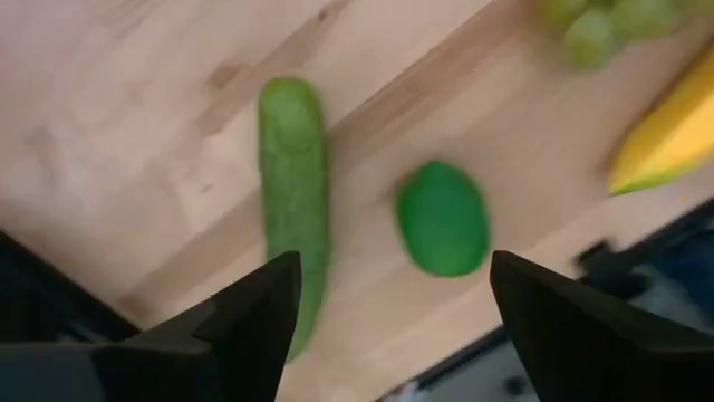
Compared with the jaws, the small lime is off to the right.
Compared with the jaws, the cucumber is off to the left.
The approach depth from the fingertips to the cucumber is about 62 mm.
